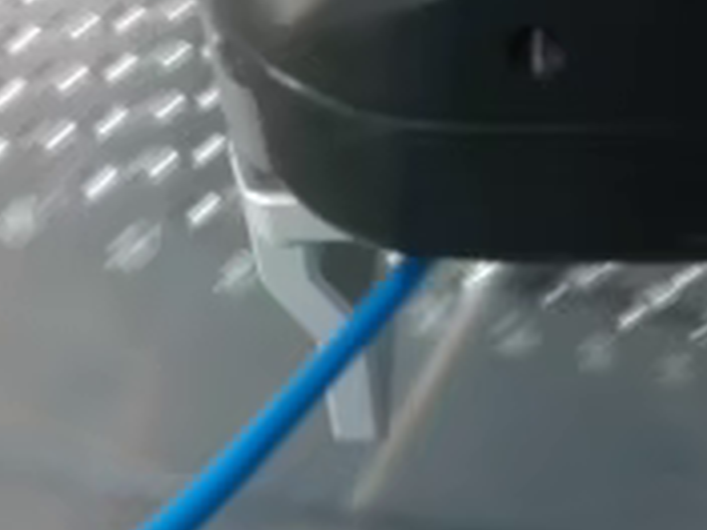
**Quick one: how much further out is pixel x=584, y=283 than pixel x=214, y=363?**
About 57mm.

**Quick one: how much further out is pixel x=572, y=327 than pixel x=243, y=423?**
About 51mm.

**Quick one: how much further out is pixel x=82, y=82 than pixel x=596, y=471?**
About 36mm.

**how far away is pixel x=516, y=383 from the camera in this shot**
About 245mm.

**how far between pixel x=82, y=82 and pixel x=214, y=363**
About 80mm.

